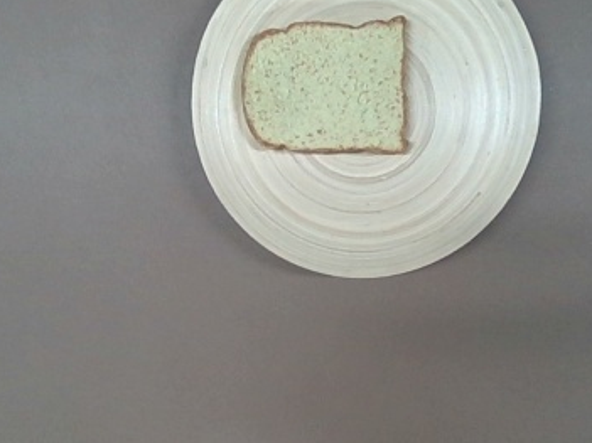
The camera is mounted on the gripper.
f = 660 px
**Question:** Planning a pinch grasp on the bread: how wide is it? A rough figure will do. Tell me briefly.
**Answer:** 141mm or so.

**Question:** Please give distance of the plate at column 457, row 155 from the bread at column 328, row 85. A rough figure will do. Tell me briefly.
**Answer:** About 132mm.

